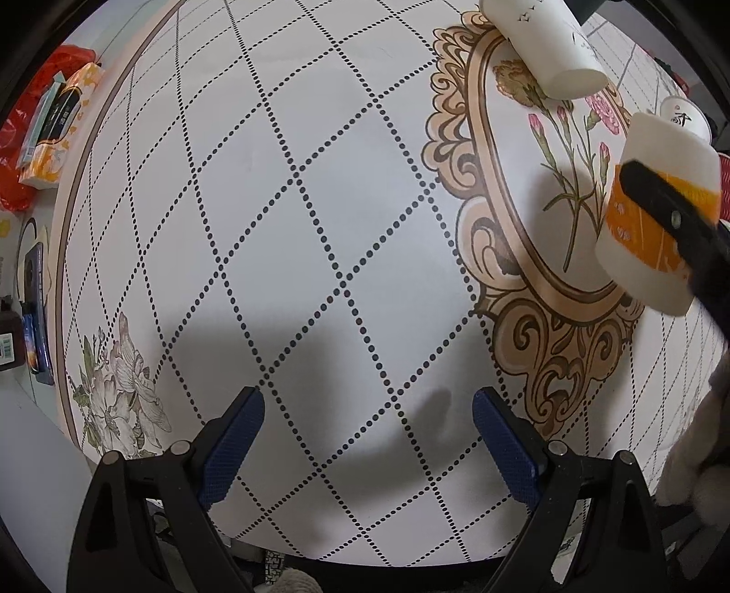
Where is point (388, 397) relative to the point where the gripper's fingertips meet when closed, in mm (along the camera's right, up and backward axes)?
(14, -27, -55)

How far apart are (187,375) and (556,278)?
301 millimetres

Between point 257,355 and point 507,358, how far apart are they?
7.07 inches

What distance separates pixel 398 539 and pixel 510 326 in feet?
0.71

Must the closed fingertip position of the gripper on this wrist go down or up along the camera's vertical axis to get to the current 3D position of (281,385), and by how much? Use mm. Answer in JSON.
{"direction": "down", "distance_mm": 20}

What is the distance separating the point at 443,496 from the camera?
19.1cm

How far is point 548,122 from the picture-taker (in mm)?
168

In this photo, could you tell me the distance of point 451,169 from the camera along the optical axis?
0.575ft

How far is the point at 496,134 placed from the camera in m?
0.17

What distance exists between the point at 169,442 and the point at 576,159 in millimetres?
455

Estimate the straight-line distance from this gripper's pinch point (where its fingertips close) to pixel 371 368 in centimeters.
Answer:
5.5

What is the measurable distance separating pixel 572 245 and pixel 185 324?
1.026 ft

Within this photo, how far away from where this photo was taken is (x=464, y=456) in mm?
189

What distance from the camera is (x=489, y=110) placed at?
0.17 meters

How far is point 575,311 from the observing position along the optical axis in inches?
7.08

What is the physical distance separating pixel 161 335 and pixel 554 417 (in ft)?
1.11

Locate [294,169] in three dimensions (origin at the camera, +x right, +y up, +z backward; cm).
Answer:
(-5.2, 9.9, -17.6)

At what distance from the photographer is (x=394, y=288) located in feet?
0.59

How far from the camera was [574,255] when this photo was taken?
0.18m

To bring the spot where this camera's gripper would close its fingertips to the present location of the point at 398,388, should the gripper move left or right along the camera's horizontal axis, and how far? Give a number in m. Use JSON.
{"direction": "right", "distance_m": 0.022}

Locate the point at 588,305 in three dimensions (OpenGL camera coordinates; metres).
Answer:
(0.184, 0.003, -0.179)

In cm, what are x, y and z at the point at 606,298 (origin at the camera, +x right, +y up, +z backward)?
(21.0, 0.9, -17.9)
